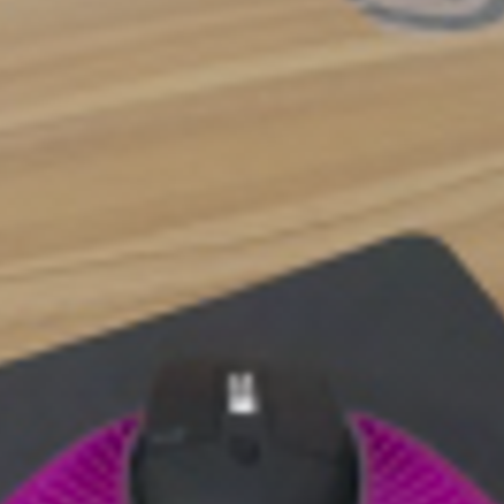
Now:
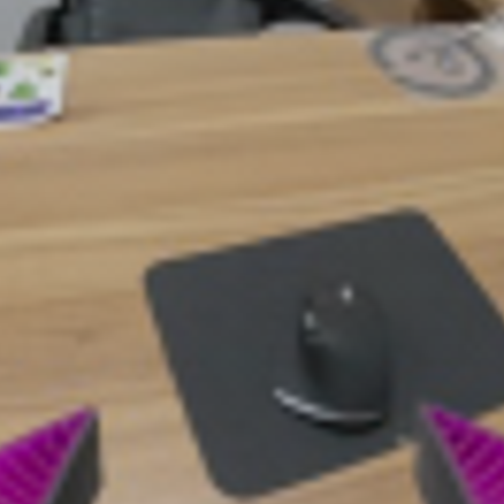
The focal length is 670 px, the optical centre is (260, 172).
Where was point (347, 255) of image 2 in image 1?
[289, 341]
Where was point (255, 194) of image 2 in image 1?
[127, 229]
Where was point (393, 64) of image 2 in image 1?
out of view
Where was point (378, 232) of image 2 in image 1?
[350, 287]
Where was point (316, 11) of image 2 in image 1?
out of view
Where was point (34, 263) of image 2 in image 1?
out of view
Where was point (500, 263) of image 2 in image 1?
out of view
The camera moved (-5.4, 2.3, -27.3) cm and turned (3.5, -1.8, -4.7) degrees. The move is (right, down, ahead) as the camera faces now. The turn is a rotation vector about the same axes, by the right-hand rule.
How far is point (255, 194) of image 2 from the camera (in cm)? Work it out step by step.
Match in image 1: (127, 229)
Lens distortion: small
With the camera's turn undone = (127, 229) rotated by (-3.5, 1.8, 4.7) degrees = (142, 260)
Disparity in x = 142 − 255 = -113 px
Pixels from centre = 142 − 260 = -118 px
Depth = (focal length × move right − pixels from centre × move ahead) ÷ disparity = (670 × (-5.4) − (-118) × (-27.3)) ÷ (-113) = (-3618 − 3221.4) ÷ (-113) = -6839.4 ÷ (-113) = 60.5 cm
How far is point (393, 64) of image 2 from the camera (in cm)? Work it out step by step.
Match in image 1: out of view, so can't triangulate
Depth ≈ 79.9 cm
